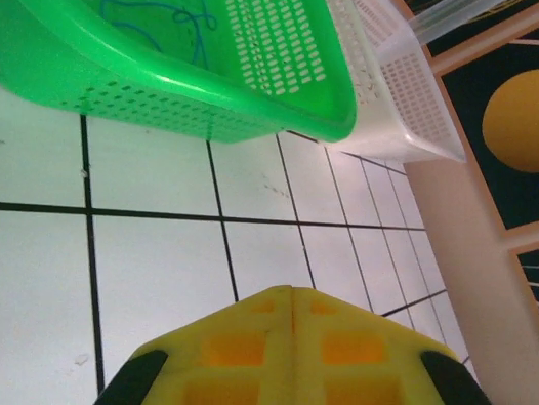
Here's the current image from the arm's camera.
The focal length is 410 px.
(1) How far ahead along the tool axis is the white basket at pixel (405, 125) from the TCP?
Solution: 295 mm
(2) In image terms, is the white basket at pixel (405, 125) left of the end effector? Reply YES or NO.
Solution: NO
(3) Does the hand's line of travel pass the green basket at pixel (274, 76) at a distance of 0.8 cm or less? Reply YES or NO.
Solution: NO
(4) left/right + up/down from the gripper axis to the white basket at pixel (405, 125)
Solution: right: 115 mm and down: 70 mm
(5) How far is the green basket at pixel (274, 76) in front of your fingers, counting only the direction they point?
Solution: 274 mm
